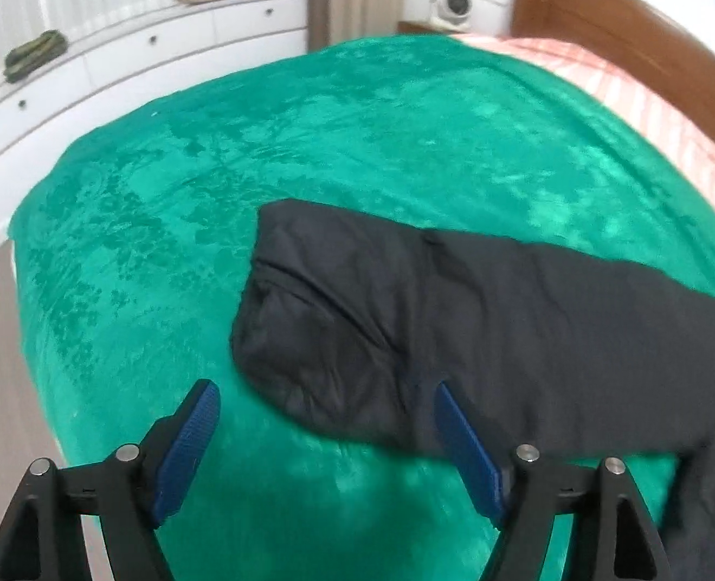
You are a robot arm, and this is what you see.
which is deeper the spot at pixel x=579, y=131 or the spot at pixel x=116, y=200 spot at pixel x=579, y=131
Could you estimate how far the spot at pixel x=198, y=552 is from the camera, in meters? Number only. 0.108
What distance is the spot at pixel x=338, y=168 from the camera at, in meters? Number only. 0.275
